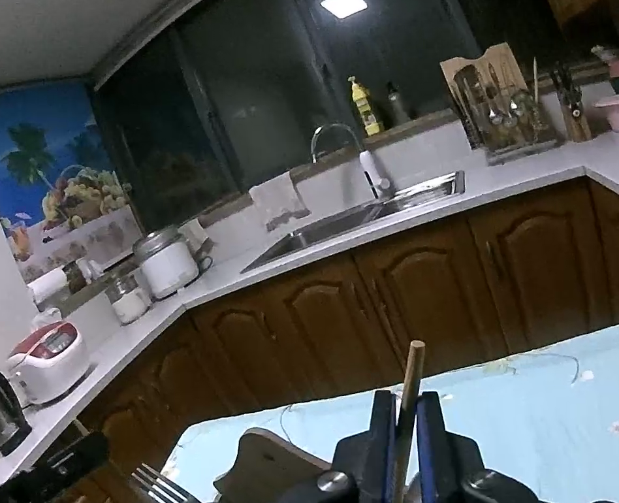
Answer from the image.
What distance is the fork from the camera at? No need to be exact. Answer: 205 mm.
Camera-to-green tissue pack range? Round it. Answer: I don't see any green tissue pack in this image.
